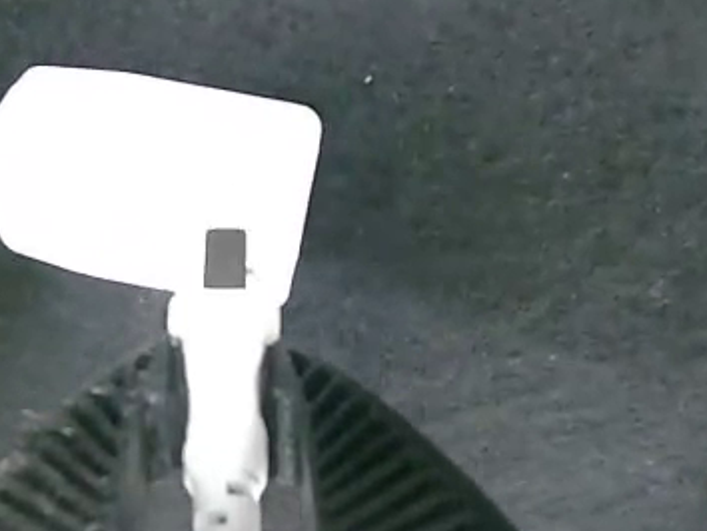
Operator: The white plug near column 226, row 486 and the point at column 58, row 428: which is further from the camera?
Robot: The white plug near column 226, row 486.
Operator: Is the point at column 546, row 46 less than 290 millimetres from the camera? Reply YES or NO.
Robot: YES.
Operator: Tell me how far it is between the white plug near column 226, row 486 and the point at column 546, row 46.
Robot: 79 millimetres.
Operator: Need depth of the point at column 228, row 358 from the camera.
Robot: 118 millimetres.
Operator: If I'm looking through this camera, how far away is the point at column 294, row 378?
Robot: 121 millimetres.
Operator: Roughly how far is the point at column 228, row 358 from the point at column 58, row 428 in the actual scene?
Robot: 26 millimetres.
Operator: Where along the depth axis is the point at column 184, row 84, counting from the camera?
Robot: 144 millimetres.
